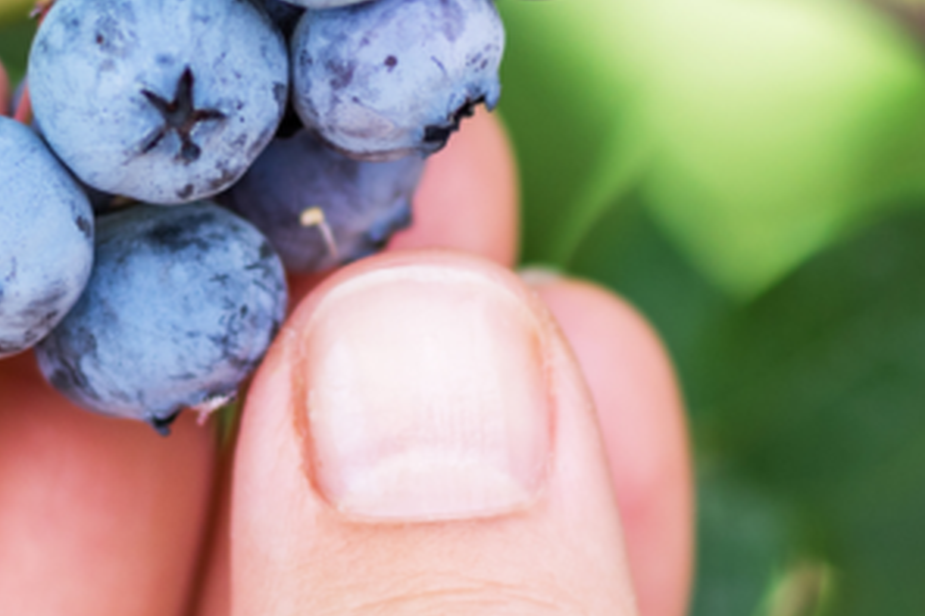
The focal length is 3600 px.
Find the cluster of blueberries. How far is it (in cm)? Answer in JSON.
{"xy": [251, 82], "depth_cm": 22.1}
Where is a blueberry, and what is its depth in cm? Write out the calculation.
Location: (160, 79)
Opposite edges: (32, 76), (282, 85)
Apparent size = sqrt((282 - 32)^2 + (85 - 76)^2) = 250 px
True size ≈ 1.5 cm
Distance = focal length * true size / apparent size = 3600 * 1.5 / 250 = 21.6 cm
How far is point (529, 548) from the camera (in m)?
0.24
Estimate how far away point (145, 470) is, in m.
0.28
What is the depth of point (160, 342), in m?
0.23
